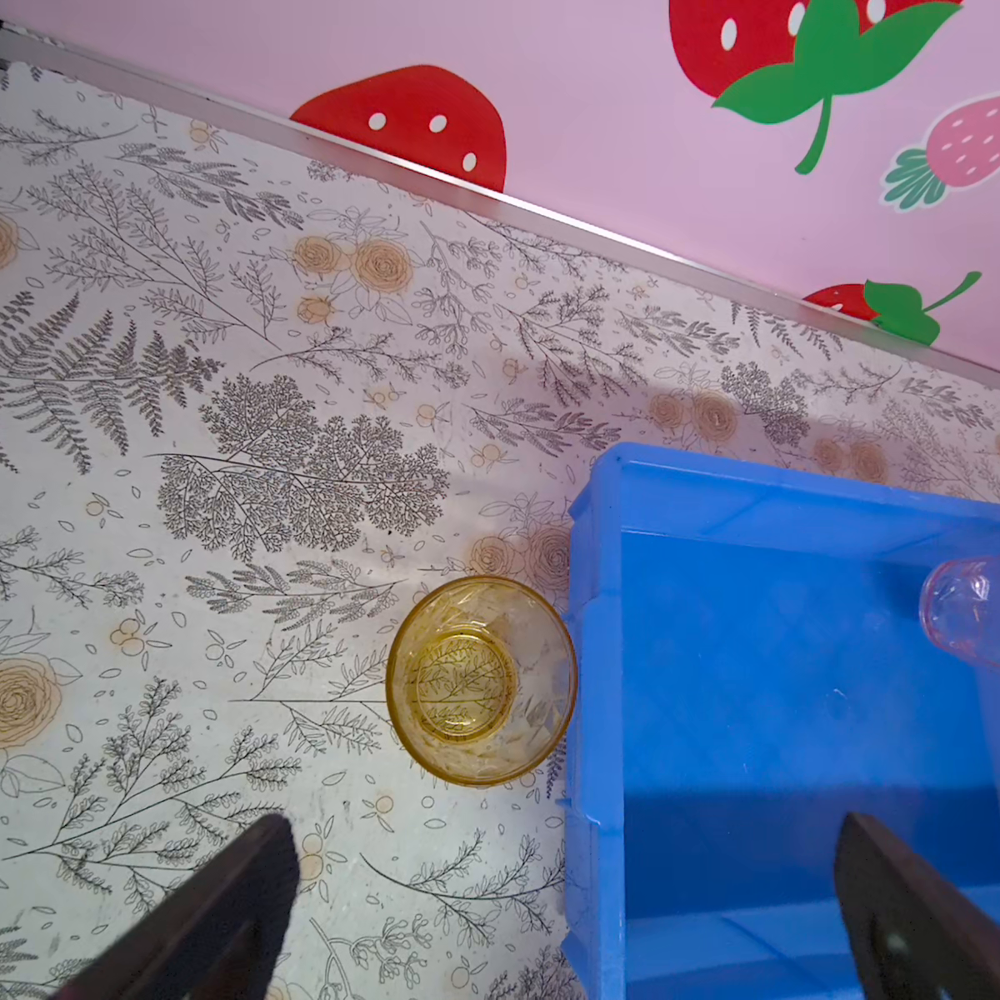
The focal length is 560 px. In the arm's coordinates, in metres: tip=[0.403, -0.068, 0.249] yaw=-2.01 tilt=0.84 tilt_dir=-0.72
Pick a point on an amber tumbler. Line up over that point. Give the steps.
Amber tumbler: pixel (482, 680)
Going straight down, the gripper lands at: (456, 783)
Gap right in the image ≈ 0.023 m
Gap up in the image ≈ 0.046 m
Image right, in the arm's axes = (cos(yaw), sin(yaw)) = (cos(-2.01), sin(-2.01)) = (-0.425, -0.905)
Image up, in the arm's axes = (-sin(yaw), cos(yaw)) = (0.905, -0.425)
Move = gap right × image right + gap up × image up = 0.023 × (-0.425, -0.905) + 0.046 × (0.905, -0.425) = (0.032, -0.040) m
Target = tip + move = (0.403, -0.068) + (0.032, -0.040) = (0.435, -0.108) m
Length of the move = √(0.032² + (-0.040)²) = 0.051 m
Already lined up (within 0.02 m)? 0.051 ≥ 0.02, so no
